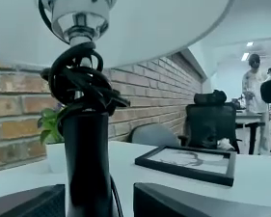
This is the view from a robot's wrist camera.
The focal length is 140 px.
Tell me the distance from the camera to pixel (220,147).
Answer:
about 126.4 centimeters
Tell me the distance from the camera to pixel (22,81).
Answer:
about 29.2 centimeters
Tell me the distance from the camera to pixel (32,153).
Answer:
about 30.2 centimeters
Tell me the distance from the camera to pixel (146,108).
Answer:
about 85.0 centimeters
Tell me the distance from the camera to pixel (142,106).
Answer:
about 81.5 centimeters
